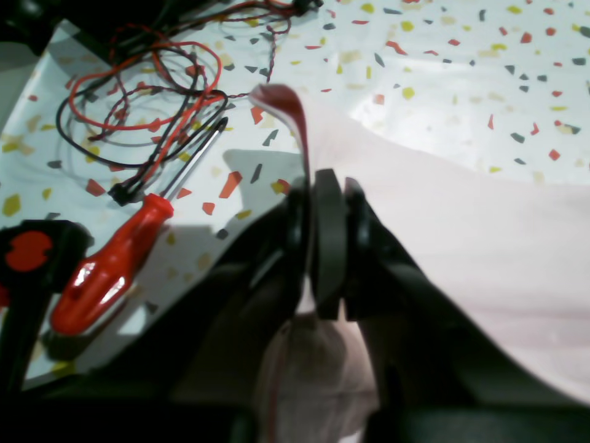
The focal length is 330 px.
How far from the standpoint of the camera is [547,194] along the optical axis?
7.73 inches

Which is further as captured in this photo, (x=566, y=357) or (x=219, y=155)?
(x=219, y=155)

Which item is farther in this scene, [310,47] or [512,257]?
[310,47]

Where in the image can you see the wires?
[126,128]

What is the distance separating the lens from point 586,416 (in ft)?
0.120

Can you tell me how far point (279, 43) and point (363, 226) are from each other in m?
0.231

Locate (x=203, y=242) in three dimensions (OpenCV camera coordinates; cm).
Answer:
(-5.4, 1.2, 20.4)

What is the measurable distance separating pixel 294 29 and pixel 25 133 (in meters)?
0.209

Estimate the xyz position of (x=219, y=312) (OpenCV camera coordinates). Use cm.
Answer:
(-1.4, 1.8, 6.6)

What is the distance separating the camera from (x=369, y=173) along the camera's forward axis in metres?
0.202

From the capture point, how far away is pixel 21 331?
17.1 cm

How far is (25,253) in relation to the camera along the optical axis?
0.183 meters

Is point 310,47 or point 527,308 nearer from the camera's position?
point 527,308

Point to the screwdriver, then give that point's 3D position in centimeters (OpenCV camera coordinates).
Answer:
[119, 259], at (-9.2, 2.0, 18.3)

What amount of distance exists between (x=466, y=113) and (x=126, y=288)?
251 millimetres

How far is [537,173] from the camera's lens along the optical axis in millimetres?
214

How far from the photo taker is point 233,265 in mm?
79

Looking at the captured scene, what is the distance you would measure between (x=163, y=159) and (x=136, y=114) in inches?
1.95

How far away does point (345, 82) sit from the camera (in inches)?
9.95
